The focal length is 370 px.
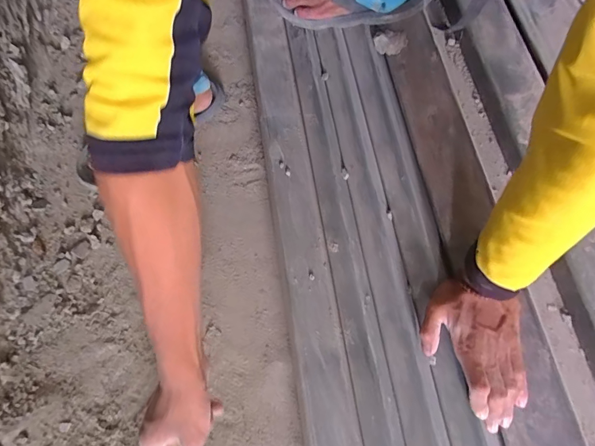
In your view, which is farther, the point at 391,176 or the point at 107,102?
the point at 391,176

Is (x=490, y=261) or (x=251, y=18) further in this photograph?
(x=251, y=18)

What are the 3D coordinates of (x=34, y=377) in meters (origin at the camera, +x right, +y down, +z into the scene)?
(-0.357, 0.210, 0.499)

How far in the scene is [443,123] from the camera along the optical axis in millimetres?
548

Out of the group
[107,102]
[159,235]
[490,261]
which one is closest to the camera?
[107,102]

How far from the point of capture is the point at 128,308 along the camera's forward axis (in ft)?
1.777

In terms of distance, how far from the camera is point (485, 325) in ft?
1.387

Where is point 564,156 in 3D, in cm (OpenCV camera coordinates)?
(19.8, -4.9, 27.1)

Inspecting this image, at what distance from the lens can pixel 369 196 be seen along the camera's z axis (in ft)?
1.720

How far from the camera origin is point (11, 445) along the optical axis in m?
0.462

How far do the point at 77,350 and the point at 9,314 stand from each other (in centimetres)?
11.4

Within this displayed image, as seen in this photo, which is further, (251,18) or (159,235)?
(251,18)

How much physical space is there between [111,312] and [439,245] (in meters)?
0.481

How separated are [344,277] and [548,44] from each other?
0.496 m

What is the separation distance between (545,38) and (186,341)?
0.693 m

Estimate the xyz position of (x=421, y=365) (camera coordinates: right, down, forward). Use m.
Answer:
(0.152, 0.174, 0.447)

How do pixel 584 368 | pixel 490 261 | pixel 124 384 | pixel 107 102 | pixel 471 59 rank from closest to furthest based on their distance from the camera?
1. pixel 107 102
2. pixel 490 261
3. pixel 584 368
4. pixel 124 384
5. pixel 471 59

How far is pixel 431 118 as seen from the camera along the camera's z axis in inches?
22.08

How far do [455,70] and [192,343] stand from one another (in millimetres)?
581

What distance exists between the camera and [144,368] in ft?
1.695

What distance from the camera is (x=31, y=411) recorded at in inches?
18.87

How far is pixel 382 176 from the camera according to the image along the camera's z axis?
53.7 centimetres

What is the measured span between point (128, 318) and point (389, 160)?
0.449 meters
